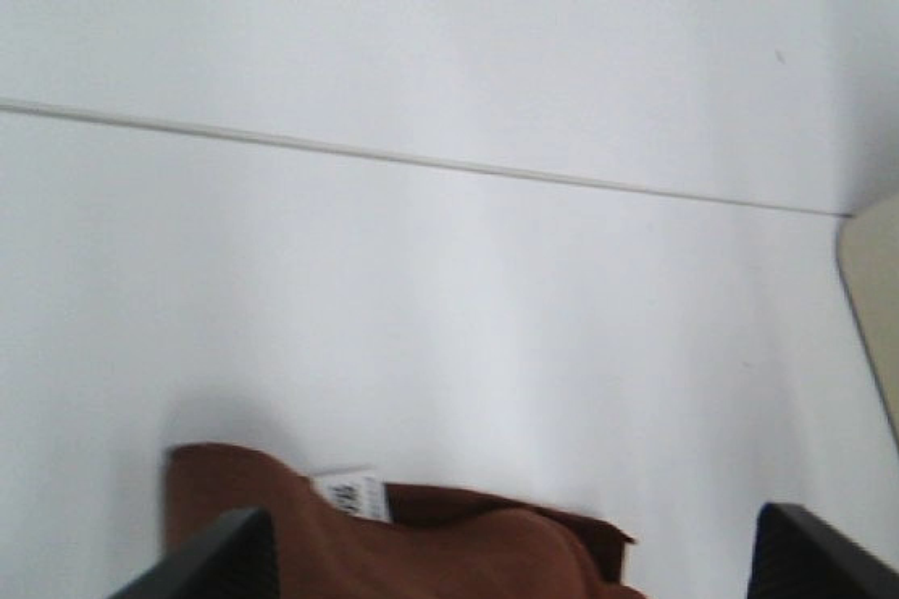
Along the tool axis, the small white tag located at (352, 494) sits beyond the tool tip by 132 mm.
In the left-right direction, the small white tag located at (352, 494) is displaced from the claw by 52 mm left.
